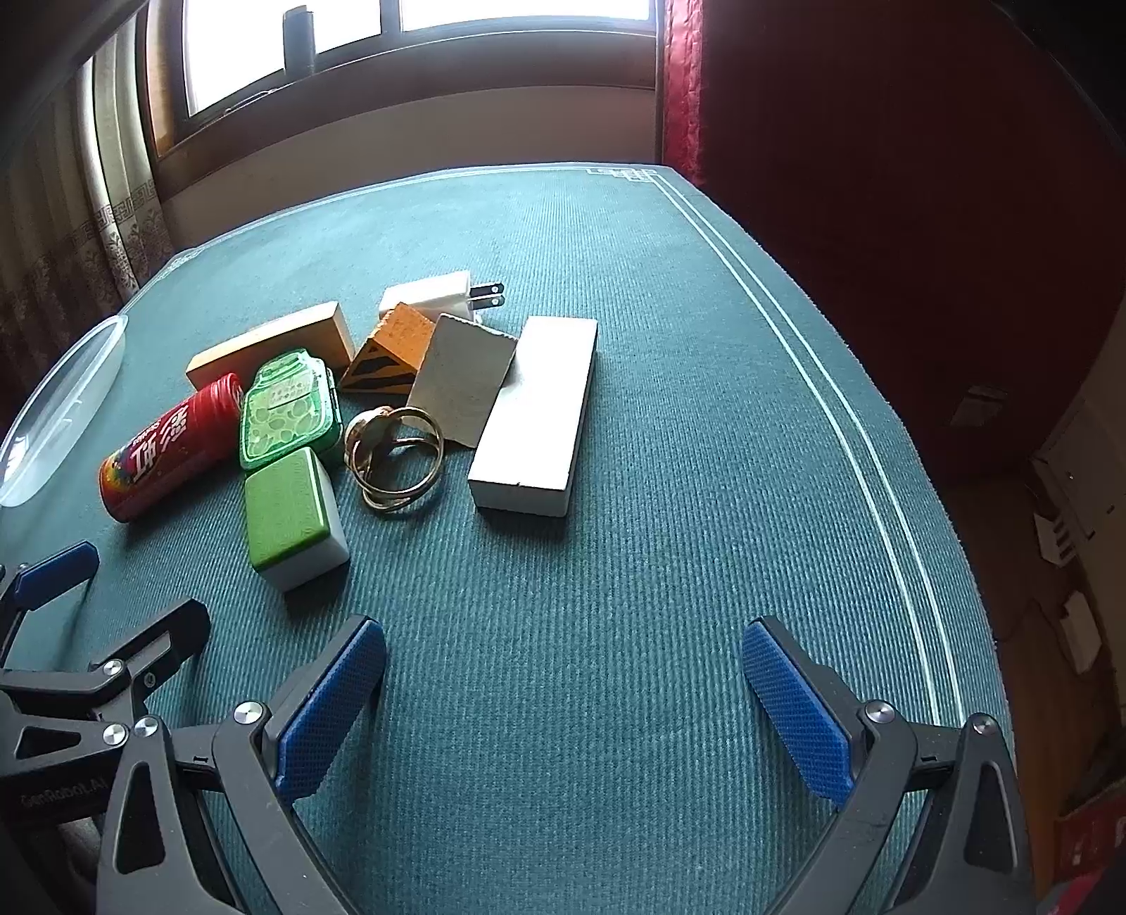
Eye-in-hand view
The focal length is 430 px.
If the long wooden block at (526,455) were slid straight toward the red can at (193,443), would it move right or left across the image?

Left

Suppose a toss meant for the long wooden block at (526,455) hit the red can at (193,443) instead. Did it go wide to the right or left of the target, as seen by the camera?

Left

